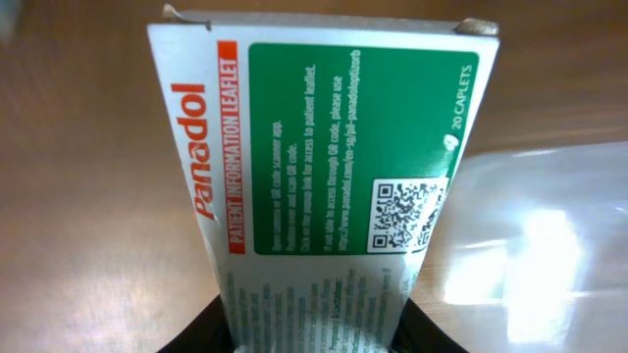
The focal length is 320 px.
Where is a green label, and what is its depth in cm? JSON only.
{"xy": [360, 108], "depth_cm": 5.0}
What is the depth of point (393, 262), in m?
0.061
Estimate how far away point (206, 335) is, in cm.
6.1
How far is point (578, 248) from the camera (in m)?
0.215
